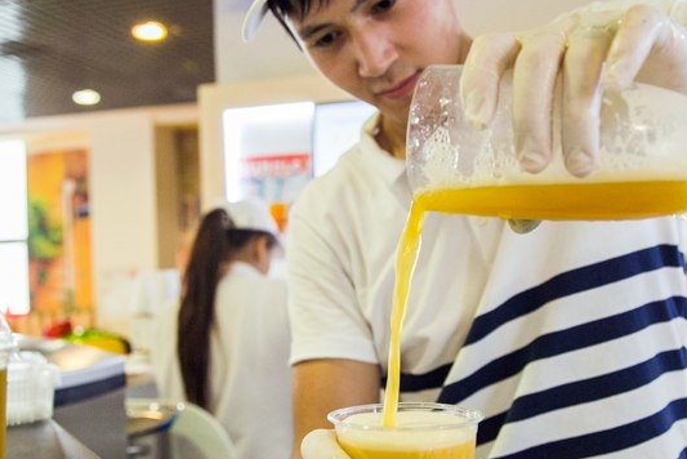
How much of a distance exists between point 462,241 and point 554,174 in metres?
0.57

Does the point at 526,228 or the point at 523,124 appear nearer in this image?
the point at 523,124

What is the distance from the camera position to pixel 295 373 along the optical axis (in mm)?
1376

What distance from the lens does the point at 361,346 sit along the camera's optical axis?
1.35 meters

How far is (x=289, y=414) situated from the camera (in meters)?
2.88

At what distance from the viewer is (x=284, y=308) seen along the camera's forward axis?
115 inches

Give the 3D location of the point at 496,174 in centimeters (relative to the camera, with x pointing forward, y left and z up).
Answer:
(78, -14, 5)

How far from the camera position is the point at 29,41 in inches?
271

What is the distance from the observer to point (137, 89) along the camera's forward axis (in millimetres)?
8679

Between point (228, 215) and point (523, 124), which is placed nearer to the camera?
point (523, 124)

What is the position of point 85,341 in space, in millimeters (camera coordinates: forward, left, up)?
(4051, 1190, -520)

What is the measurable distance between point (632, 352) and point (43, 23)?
6.01m

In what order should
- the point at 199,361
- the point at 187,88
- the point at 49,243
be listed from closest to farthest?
the point at 199,361 → the point at 187,88 → the point at 49,243

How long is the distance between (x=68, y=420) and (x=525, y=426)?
99 cm

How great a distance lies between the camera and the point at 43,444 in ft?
3.66

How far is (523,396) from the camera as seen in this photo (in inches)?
48.0

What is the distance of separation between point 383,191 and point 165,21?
5308 millimetres

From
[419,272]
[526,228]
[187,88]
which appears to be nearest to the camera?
[526,228]

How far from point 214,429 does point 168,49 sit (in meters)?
5.17

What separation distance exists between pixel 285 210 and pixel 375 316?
2.30 metres

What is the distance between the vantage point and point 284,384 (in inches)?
115

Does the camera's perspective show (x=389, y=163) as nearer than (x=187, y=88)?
Yes

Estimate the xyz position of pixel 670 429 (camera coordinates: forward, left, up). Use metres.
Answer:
(1.22, -0.48, -0.30)
